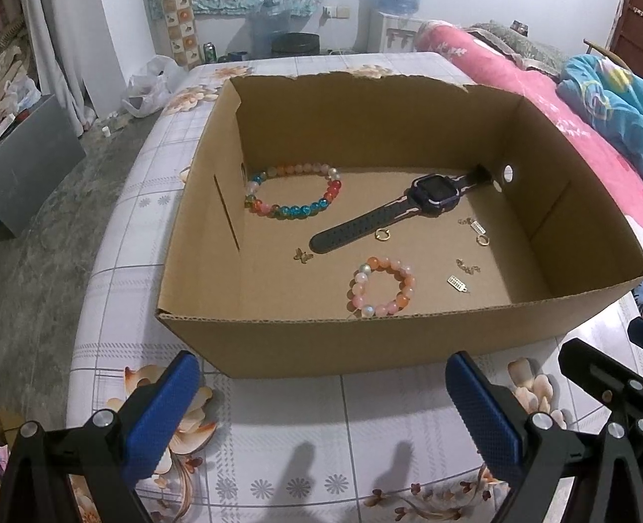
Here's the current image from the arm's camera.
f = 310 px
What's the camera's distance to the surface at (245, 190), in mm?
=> 290 mm
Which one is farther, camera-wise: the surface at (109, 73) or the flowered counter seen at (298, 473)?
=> The surface at (109, 73)
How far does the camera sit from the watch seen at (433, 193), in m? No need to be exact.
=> 0.28 m
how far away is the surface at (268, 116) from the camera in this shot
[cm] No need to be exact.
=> 26 cm
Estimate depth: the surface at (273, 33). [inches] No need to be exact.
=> 57 in
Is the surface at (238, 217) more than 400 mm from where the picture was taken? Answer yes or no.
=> No
